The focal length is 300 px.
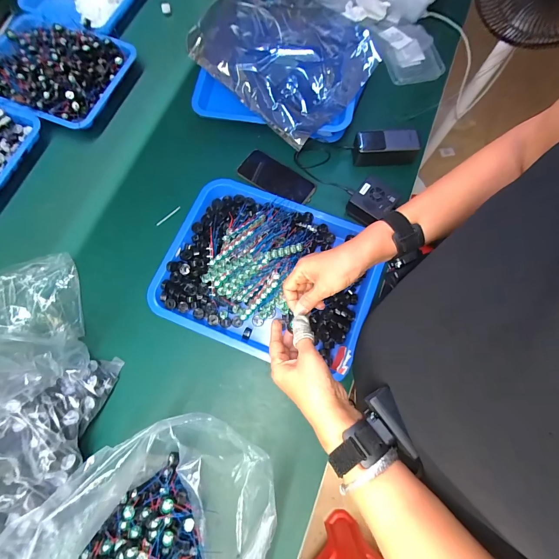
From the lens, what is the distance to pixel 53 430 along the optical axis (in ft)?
1.422

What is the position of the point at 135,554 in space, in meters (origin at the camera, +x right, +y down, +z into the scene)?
(-0.191, 0.363, 0.395)

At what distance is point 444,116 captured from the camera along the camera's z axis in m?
0.906

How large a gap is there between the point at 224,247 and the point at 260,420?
308 mm

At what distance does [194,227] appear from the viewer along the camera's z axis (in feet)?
1.945

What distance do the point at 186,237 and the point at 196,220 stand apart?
0.040 m

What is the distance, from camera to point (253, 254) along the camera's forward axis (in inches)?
20.41

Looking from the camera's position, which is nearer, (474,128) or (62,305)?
(62,305)

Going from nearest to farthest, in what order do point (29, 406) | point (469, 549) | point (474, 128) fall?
point (469, 549) < point (29, 406) < point (474, 128)

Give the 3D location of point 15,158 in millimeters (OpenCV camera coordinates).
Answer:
(-556, -256, 630)

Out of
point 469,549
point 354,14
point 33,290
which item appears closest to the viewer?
point 469,549

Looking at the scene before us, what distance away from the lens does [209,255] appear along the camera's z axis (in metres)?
0.531

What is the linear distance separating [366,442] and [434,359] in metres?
0.105

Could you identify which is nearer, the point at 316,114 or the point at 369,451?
the point at 369,451

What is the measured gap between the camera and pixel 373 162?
0.645m

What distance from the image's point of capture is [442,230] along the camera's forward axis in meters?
0.359

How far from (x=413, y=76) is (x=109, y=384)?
2.989 feet

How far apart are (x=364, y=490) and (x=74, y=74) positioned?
884 mm

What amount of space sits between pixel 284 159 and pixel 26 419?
634 millimetres

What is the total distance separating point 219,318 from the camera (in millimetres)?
551

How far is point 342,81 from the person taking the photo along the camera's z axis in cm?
59.6

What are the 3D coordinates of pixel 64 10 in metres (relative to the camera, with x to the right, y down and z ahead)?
(-0.482, -0.601, 0.668)

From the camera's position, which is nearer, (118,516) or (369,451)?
(369,451)
